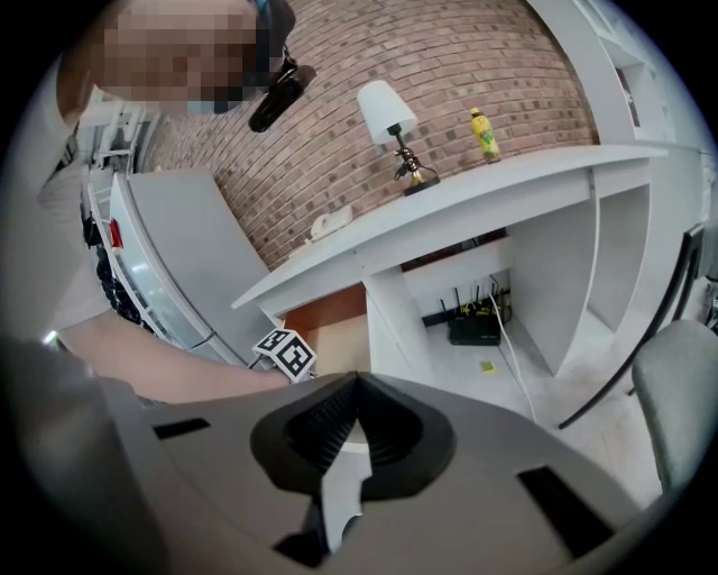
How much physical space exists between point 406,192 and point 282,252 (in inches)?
30.71

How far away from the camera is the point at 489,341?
673mm

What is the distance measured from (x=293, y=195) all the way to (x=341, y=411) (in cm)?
94.4

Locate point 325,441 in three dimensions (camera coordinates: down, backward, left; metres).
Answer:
(0.080, -0.069, 0.019)

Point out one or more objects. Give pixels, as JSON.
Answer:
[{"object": "lamp", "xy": [386, 113]}, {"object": "small bottle", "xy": [485, 133]}]

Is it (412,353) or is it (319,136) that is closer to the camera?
(412,353)

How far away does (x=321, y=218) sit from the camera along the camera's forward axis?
707 mm

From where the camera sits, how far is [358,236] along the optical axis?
0.745ft

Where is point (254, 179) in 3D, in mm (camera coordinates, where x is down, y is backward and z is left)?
(-602, -745, 591)

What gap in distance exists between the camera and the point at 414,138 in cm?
56.7

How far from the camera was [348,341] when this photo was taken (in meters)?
0.45

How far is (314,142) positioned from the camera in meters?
0.63

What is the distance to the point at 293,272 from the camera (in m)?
0.28

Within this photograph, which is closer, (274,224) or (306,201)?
(306,201)

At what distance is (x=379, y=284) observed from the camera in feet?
1.27

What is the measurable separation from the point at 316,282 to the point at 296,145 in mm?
763

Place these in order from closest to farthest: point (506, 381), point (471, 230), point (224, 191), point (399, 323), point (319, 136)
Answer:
point (471, 230), point (399, 323), point (506, 381), point (319, 136), point (224, 191)

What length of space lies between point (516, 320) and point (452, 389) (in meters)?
0.50
